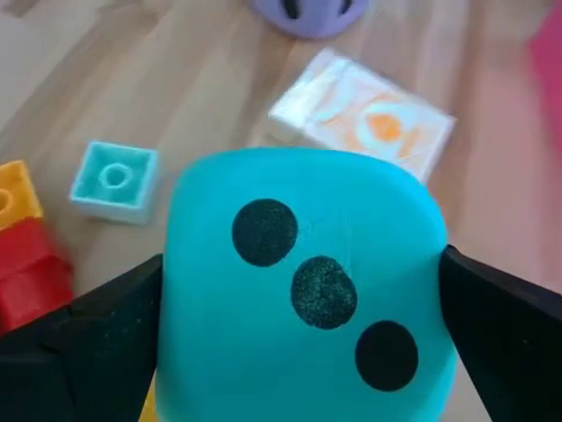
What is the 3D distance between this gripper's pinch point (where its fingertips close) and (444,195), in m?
0.149

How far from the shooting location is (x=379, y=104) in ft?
0.734

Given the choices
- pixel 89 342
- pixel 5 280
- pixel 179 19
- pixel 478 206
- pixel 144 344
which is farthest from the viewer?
pixel 179 19

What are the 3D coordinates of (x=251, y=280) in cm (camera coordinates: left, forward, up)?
(0.7, 9.1, -1.7)

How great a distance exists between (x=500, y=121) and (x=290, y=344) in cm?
24.3

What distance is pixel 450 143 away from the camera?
0.802 ft

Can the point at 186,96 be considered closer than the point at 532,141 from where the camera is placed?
Yes

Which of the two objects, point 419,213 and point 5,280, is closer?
point 419,213

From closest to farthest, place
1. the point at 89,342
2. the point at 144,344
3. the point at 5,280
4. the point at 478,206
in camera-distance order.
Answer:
the point at 89,342 < the point at 144,344 < the point at 5,280 < the point at 478,206

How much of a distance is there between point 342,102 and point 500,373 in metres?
0.170

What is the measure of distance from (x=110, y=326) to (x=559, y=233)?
0.825 ft

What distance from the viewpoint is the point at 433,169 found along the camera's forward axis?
23.4cm

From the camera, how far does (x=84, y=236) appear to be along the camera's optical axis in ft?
0.602

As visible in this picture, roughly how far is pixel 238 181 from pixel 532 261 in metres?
0.198

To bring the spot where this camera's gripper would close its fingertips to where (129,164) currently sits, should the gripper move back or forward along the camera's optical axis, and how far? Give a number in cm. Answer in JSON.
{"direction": "forward", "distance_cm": 7.3}

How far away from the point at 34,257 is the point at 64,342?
0.109m

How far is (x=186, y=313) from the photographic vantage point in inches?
3.48

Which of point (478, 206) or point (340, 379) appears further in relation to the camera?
point (478, 206)

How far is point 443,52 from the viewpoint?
28.2 centimetres

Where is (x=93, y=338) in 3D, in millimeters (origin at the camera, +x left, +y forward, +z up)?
(33, 66, -22)

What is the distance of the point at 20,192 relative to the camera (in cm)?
16.5

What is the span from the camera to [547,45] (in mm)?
271

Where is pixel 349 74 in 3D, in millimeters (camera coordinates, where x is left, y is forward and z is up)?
(-41, 230, 82)

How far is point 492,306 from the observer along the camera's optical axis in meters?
0.082

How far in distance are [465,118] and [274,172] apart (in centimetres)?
20.9

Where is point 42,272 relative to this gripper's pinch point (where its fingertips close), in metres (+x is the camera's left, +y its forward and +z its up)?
(0.104, 0.041, -0.007)

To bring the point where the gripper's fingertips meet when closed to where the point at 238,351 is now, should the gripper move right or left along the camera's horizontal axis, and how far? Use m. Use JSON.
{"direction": "left", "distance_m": 0.019}
